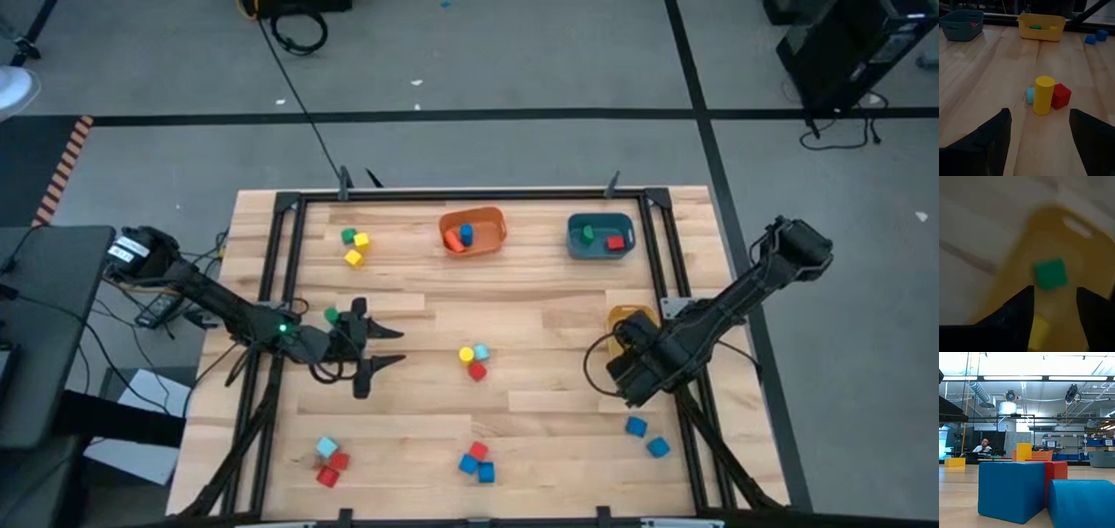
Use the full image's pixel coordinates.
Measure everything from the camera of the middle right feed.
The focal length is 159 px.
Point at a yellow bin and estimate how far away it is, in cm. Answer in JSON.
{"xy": [1089, 249], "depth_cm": 18.5}
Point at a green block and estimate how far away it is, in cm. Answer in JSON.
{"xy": [1050, 274], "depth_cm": 17.6}
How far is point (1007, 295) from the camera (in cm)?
18.4
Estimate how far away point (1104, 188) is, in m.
0.230
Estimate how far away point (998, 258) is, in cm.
19.2
